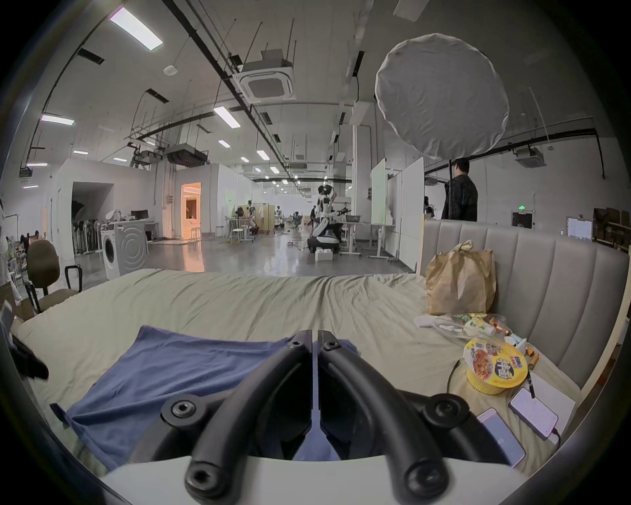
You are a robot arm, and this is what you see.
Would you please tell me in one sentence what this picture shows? A robot gripper is held over a bed with a piece of cloth, a bag and some packaged items on it, in a large indoor workspace with a washing machine and a person in the background.
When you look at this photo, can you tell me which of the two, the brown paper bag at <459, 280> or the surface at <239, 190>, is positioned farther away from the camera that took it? The surface at <239, 190>
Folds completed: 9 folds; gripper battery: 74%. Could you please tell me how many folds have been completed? 9 folds
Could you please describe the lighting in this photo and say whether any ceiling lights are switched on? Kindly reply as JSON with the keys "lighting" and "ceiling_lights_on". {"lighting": "indoor artificial light, somewhat muted", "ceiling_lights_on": true}
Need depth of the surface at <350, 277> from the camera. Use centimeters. Roughly 103.1 centimeters
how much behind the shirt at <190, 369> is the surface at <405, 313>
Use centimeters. Roughly 30.5 centimeters
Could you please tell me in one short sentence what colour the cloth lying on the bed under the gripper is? The cloth under the gripper is blue.
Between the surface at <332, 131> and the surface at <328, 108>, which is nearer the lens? The surface at <328, 108>
